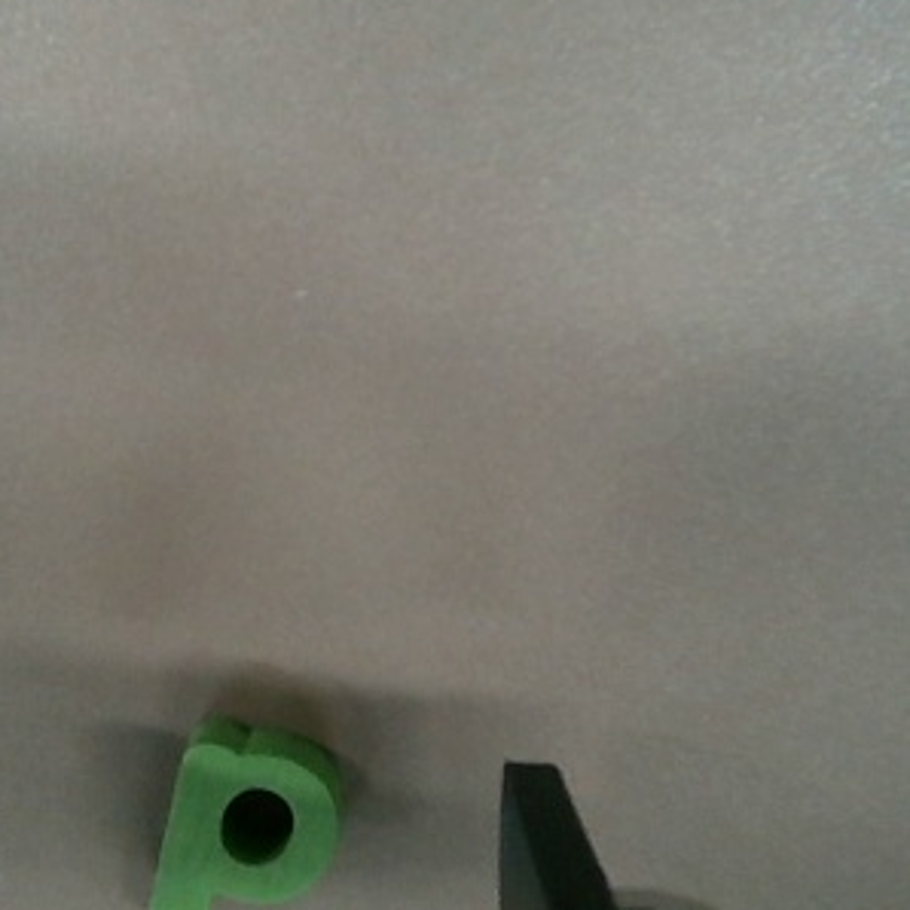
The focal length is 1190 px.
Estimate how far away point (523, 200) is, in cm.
15.7
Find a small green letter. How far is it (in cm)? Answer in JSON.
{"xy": [258, 792], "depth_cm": 17.3}
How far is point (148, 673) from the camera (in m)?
0.172
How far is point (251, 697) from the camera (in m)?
0.172
